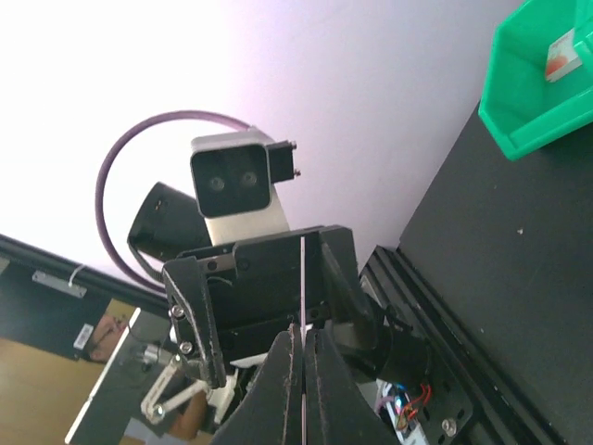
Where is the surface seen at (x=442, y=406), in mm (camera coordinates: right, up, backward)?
(157, -191, -376)

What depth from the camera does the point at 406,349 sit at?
0.41m

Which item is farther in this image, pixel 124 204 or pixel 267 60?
pixel 124 204

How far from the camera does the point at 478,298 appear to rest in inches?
16.04

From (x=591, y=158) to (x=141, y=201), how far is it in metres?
0.67

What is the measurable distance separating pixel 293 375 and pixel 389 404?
464 millimetres

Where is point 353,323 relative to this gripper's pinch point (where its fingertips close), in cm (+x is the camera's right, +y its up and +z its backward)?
(2.6, -1.3, -7.4)

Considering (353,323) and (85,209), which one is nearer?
(353,323)

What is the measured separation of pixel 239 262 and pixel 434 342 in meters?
0.32

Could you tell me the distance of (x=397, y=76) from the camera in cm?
63.0

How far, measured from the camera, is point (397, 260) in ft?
2.10

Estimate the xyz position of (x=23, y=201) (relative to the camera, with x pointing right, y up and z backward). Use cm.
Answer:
(-51.3, 4.2, -68.3)

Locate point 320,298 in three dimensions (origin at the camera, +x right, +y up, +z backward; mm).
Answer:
(17, -46, -224)

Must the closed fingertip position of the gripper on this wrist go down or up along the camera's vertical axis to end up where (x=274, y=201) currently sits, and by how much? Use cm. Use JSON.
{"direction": "up", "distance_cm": 4.7}

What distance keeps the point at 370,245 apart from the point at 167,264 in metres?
0.58

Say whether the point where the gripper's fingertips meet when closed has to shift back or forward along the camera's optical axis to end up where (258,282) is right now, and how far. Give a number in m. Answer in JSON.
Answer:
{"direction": "forward", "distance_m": 0.120}

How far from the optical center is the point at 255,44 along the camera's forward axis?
0.61 meters

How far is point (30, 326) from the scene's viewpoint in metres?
0.84

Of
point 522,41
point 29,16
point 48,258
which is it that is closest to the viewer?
point 522,41

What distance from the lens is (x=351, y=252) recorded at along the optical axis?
19.2 centimetres

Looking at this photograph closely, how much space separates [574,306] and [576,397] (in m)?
0.07

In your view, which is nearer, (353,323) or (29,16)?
(353,323)

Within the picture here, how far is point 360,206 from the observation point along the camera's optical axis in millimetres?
701

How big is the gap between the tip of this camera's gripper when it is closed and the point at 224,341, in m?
0.13

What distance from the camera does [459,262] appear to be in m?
0.47

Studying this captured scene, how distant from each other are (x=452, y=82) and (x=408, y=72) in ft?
0.27

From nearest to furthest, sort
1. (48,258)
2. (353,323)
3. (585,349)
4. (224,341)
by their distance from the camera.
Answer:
(353,323), (224,341), (585,349), (48,258)
